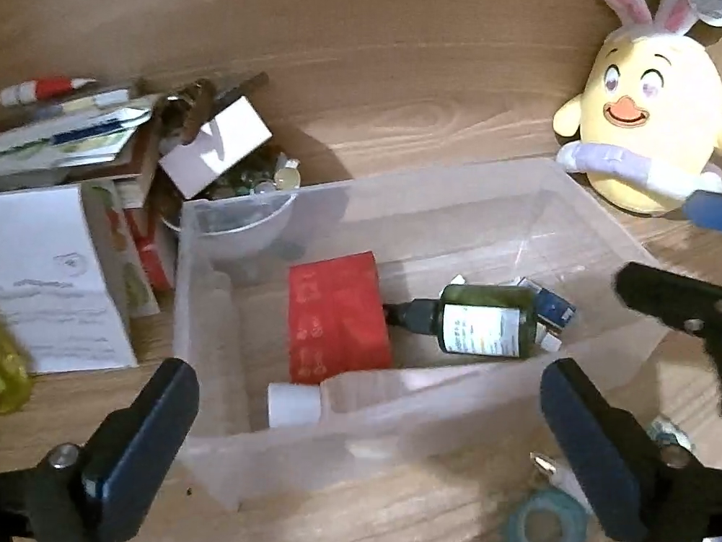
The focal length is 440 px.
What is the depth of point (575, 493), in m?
0.174
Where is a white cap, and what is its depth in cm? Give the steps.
Position in the image: (297, 402)
Endpoints: (267, 405), (322, 405)
Span in the image = 322 - 267 = 55 px
Actual span ~ 2.4 cm
Distance = focal length * actual span / span in the image = 440 * 2.4 / 55 = 19.2 cm
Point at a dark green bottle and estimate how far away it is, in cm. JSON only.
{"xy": [485, 326], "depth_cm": 22.8}
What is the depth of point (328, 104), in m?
0.359
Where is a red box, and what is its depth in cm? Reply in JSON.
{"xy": [338, 316], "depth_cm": 24.7}
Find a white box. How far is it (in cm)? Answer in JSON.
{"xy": [32, 279], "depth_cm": 19.7}
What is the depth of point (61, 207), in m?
0.178
